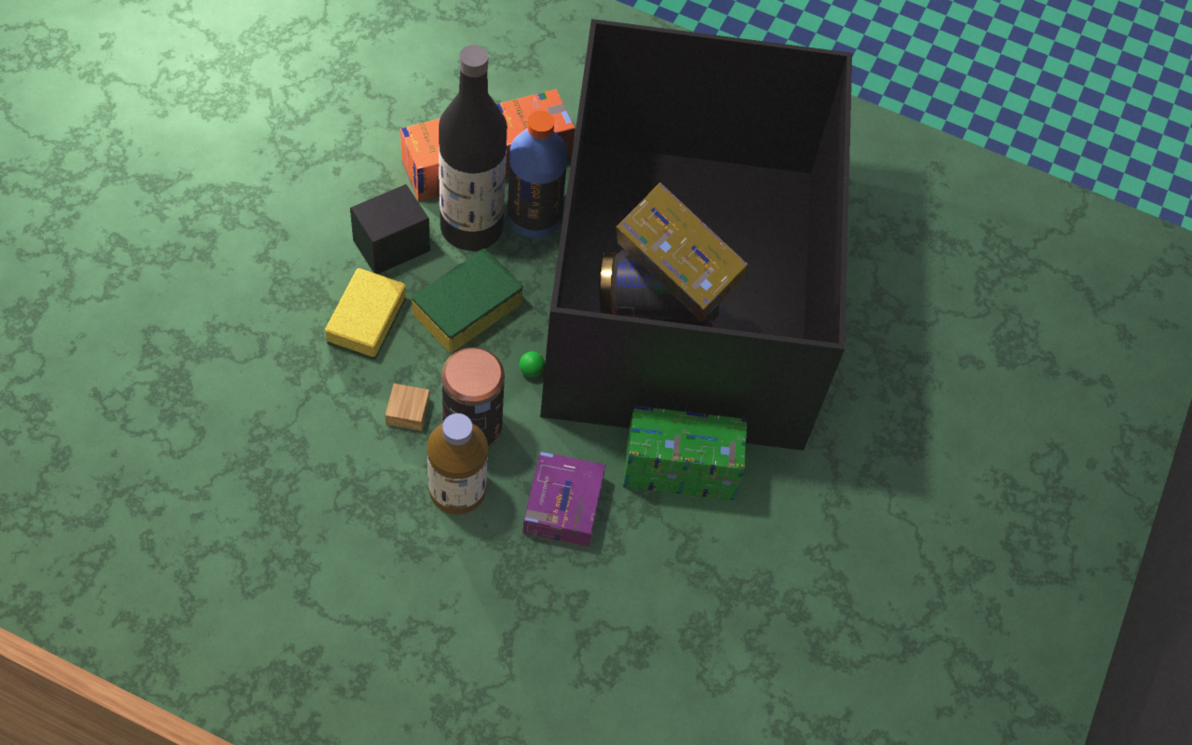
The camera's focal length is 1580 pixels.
the box at (x=685, y=453) z-depth: 1.69 m
distance from camera to pixel (x=773, y=91): 1.86 m
estimated depth of the sponge at (x=365, y=314): 1.80 m
depth reading for pixel (x=628, y=415): 1.76 m
depth of pixel (x=620, y=131): 1.95 m
depth reading for pixel (x=375, y=349): 1.79 m
